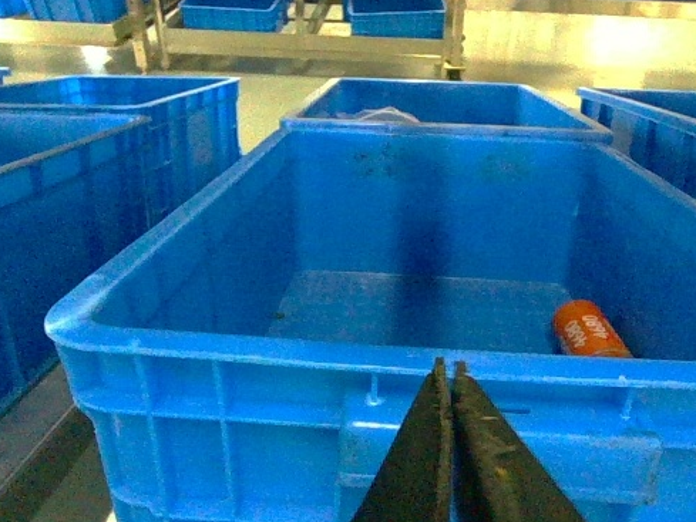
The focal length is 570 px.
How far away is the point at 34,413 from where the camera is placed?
1.284ft

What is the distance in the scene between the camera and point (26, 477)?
343 millimetres

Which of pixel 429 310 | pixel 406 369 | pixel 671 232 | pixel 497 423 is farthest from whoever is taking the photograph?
pixel 429 310

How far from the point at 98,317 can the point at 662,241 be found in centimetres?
34.5

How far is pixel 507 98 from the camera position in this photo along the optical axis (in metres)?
0.984

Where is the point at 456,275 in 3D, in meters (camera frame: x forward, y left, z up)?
(0.603, -0.115, -0.015)

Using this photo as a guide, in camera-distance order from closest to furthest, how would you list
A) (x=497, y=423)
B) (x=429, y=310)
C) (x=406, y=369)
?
(x=497, y=423) → (x=406, y=369) → (x=429, y=310)

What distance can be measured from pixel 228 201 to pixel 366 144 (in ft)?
0.762

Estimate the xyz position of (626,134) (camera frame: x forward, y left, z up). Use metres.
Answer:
(0.780, -0.393, 0.179)

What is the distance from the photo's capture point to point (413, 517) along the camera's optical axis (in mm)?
65

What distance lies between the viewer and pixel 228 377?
0.193m

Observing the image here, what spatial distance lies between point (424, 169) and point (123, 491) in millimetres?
424

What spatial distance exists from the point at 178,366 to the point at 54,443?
230 mm

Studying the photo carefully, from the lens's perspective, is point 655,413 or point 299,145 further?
point 299,145

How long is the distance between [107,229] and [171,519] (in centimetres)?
38.1

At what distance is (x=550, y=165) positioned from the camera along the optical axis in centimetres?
55.5

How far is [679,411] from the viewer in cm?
18.1

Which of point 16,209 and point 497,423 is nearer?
point 497,423

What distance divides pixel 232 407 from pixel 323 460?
0.123 ft

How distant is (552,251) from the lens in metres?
0.584

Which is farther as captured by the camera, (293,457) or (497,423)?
(293,457)

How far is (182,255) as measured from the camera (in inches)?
11.82

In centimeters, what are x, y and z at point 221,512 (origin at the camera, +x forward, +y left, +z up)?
(21.6, 4.7, -9.4)
